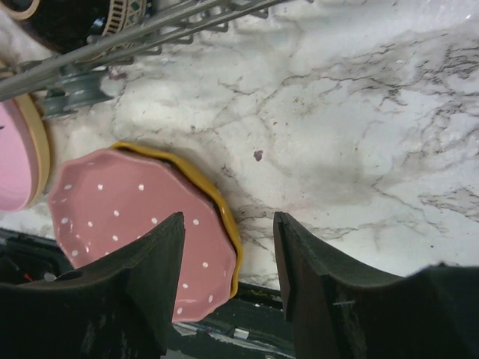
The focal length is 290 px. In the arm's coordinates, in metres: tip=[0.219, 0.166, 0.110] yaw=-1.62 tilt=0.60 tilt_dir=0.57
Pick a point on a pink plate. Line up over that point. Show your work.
Pink plate: pixel (110, 194)
Going straight down, the gripper lands at: (280, 161)
Error right in the picture: about -0.155 m
Error up in the picture: about -0.040 m
Picture right, in the arm's axes = (cos(yaw), sin(yaw)) = (cos(-1.62), sin(-1.62)) = (-0.049, -0.999)
Picture up, in the arm's axes = (-sin(yaw), cos(yaw)) = (0.999, -0.049)
Move = error right * picture right + error up * picture up = -0.155 * (-0.049, -0.999) + (-0.040) * (0.999, -0.049) = (-0.032, 0.157) m
New position = tip + move = (0.219, 0.166) + (-0.032, 0.157) = (0.187, 0.323) m
Length of the move = sqrt((-0.032)^2 + 0.157^2) = 0.160 m
Lined up already (within 0.02 m)? 0.160 >= 0.02, so no
